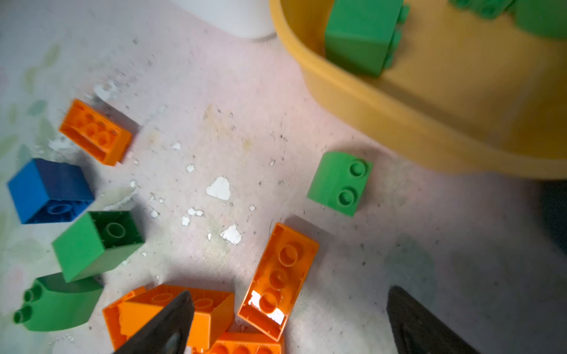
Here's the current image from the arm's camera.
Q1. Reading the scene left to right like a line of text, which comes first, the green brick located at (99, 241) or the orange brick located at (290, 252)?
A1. The green brick.

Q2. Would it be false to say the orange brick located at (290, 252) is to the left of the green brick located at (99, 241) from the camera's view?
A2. Yes.

